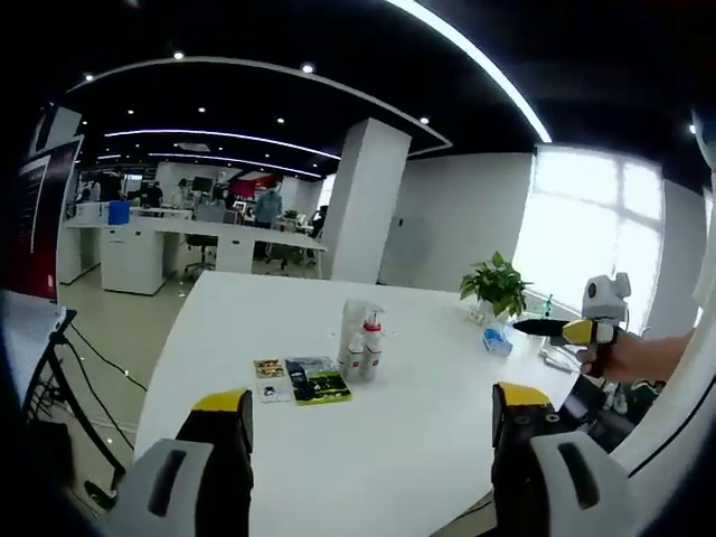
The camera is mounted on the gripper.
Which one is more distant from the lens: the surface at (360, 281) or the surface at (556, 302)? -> surface at (360, 281)
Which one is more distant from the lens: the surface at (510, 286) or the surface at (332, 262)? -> surface at (332, 262)
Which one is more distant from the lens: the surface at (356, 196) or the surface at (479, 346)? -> surface at (356, 196)
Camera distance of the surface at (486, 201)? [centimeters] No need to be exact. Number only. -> 259
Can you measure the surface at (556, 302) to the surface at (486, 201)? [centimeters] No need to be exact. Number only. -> 151
